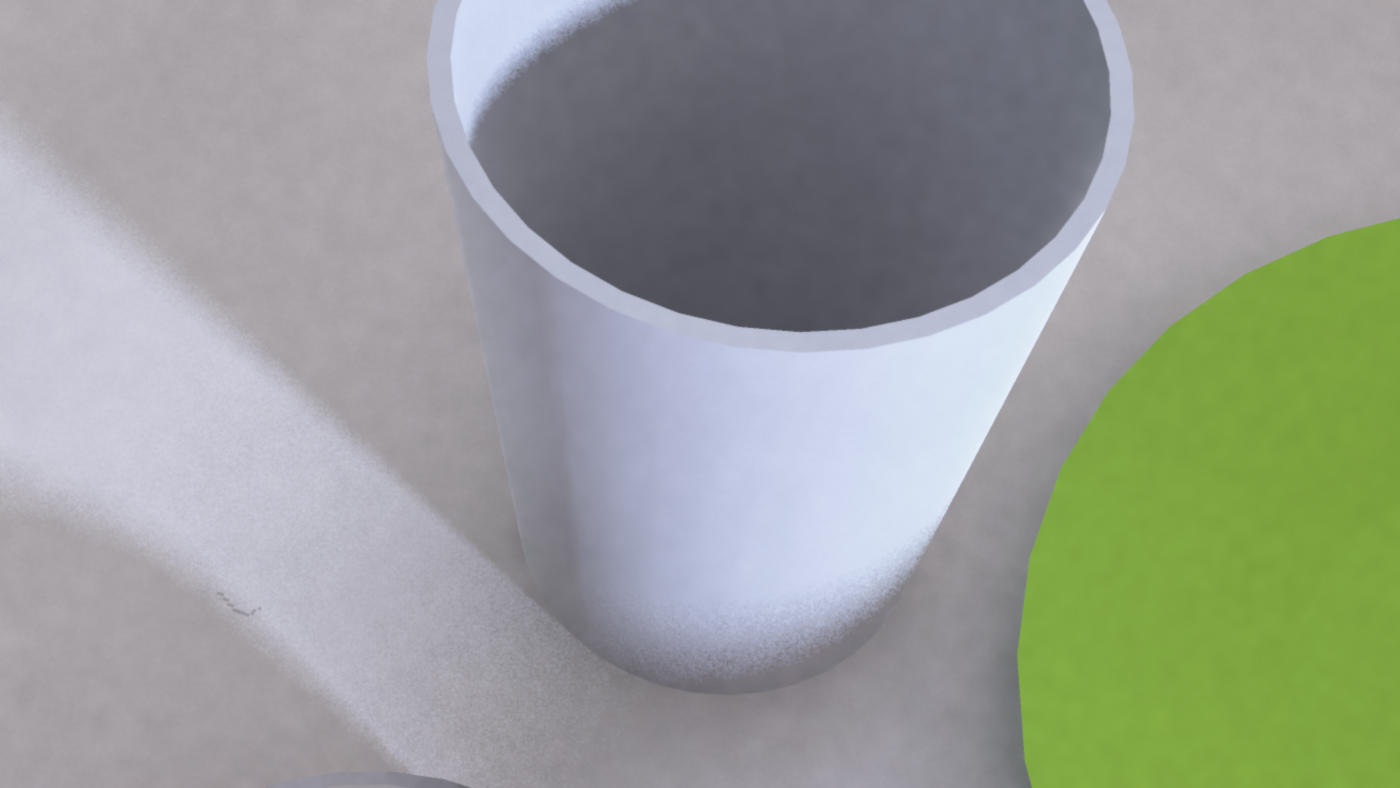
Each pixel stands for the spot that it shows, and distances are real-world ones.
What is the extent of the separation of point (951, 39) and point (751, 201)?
0.05m

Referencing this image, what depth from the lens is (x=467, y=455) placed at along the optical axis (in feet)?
1.48

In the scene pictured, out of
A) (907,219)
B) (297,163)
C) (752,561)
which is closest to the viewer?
(752,561)

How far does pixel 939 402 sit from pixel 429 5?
185 mm

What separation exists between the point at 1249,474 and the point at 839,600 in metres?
0.08

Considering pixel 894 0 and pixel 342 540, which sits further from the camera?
pixel 342 540

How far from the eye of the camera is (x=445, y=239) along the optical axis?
18.70 inches

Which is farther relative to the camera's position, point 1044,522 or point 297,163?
point 297,163

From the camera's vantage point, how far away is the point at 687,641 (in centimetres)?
41.2

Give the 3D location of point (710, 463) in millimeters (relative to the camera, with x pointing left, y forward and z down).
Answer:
(-1, 359, 9)

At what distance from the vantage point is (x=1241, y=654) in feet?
1.41

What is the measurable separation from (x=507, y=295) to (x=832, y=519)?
0.185 feet

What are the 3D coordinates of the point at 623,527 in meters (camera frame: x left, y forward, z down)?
(0.011, 0.385, 0.018)

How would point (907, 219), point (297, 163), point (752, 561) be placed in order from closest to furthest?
point (752, 561) < point (907, 219) < point (297, 163)

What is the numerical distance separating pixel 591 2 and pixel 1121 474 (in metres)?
0.12

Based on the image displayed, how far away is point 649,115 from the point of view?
415 mm

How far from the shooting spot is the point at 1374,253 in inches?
18.41

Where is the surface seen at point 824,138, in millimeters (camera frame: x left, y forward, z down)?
(-19, 421, -38)

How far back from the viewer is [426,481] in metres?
0.45

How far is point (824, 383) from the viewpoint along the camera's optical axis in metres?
0.34

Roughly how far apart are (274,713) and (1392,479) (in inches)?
7.21

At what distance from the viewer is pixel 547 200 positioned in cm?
41.1

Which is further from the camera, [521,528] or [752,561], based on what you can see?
[521,528]
